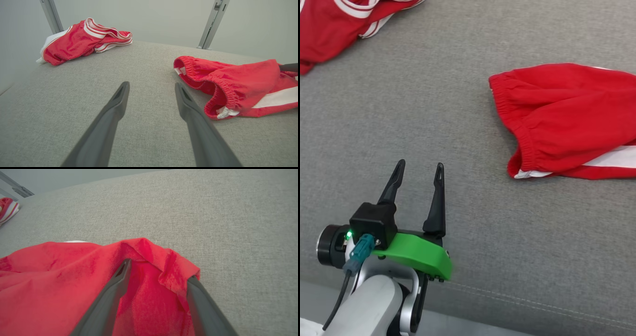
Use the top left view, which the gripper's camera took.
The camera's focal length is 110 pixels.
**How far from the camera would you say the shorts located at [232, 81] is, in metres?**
0.190 metres

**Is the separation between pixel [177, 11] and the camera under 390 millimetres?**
no

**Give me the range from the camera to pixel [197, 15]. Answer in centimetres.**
66.1 centimetres

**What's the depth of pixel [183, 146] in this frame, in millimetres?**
168 millimetres

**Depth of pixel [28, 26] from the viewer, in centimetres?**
52.6 centimetres

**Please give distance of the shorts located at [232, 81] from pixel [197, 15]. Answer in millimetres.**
619 millimetres

